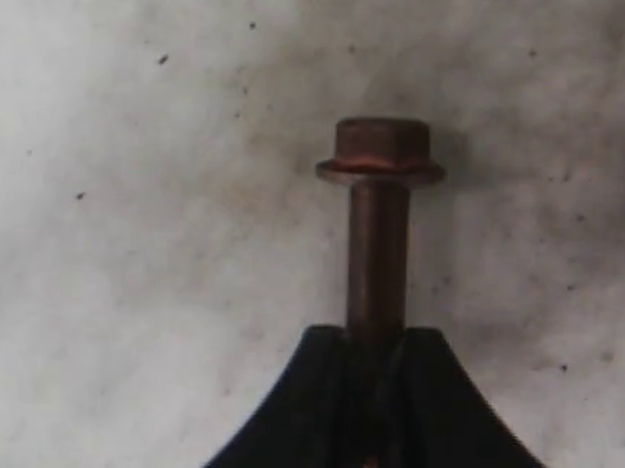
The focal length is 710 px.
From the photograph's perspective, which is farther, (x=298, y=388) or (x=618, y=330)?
(x=618, y=330)

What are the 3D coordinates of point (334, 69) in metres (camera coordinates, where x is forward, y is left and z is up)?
(0.117, -0.004, 0.027)

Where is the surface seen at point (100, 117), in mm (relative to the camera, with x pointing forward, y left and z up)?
(124, 36, 20)

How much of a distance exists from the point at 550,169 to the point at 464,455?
0.192 feet

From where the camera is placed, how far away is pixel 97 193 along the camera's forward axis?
0.128m

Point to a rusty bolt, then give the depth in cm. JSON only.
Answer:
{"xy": [379, 199], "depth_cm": 10.5}

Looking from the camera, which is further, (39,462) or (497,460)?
(39,462)

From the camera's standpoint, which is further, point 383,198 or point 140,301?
point 140,301

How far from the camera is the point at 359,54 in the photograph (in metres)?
0.115

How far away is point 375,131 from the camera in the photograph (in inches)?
4.04

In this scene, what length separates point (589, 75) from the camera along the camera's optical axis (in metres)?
0.113

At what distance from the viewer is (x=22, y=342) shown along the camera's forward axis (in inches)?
5.47

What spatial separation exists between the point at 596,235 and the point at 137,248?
0.081 m

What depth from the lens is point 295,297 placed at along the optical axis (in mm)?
131

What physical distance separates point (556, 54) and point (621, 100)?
13 mm

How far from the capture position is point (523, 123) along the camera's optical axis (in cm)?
11.7

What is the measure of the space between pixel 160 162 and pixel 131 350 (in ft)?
0.121

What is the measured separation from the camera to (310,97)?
4.67 inches
